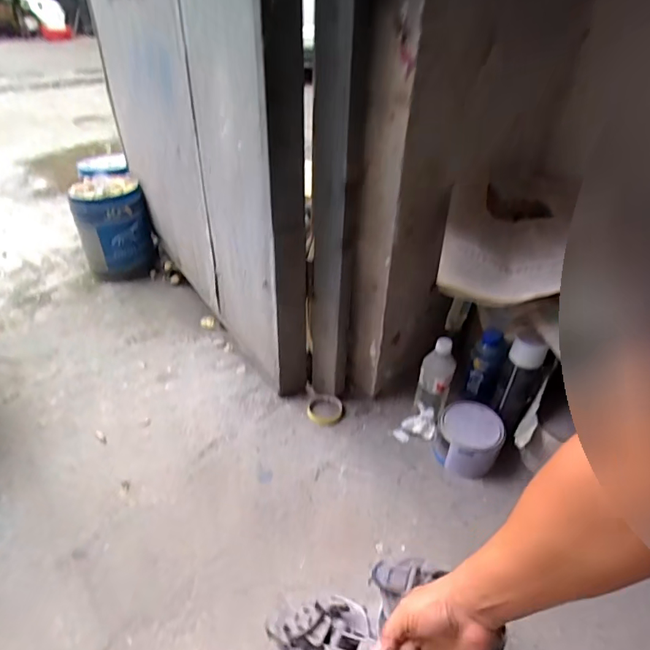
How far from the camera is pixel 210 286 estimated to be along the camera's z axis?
1425 mm

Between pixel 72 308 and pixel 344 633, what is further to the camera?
pixel 72 308

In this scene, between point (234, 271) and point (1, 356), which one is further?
point (1, 356)

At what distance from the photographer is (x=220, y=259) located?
1.253 metres

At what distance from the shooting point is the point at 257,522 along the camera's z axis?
35.16 inches

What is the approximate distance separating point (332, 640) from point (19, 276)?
6.657 ft

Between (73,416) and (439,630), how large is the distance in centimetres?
109.6

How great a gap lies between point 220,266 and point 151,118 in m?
0.564

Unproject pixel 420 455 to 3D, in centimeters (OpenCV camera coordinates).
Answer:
(21.4, 29.2, 104.0)

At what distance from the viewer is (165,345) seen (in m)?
1.538

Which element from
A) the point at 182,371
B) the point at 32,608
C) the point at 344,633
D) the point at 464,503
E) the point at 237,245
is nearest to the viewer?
the point at 344,633

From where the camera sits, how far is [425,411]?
105.5 centimetres

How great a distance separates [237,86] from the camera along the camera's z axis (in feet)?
2.870

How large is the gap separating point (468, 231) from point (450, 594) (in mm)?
684

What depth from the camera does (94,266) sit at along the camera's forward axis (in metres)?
1.857

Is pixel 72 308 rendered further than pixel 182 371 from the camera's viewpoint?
Yes

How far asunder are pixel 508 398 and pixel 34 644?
91.5 cm

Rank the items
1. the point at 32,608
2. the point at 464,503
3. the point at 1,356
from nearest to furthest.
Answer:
1. the point at 32,608
2. the point at 464,503
3. the point at 1,356

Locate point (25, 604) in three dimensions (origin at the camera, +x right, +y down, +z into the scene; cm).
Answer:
(-48.9, 45.6, 76.1)

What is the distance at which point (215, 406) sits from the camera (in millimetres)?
1158

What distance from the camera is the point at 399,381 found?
1133mm

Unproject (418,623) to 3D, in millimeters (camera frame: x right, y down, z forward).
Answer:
(89, 283, 441)

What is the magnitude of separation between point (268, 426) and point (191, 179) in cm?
69.7
